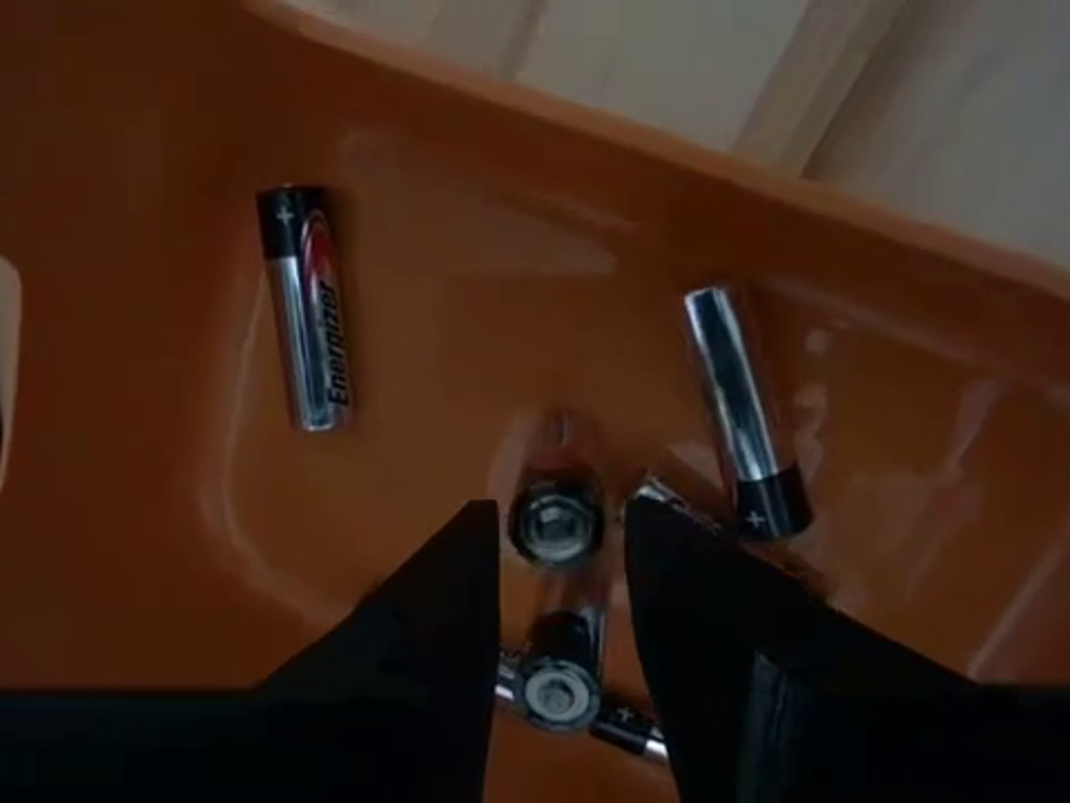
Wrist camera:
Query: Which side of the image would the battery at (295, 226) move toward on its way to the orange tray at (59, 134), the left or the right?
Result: left
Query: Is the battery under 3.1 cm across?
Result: yes
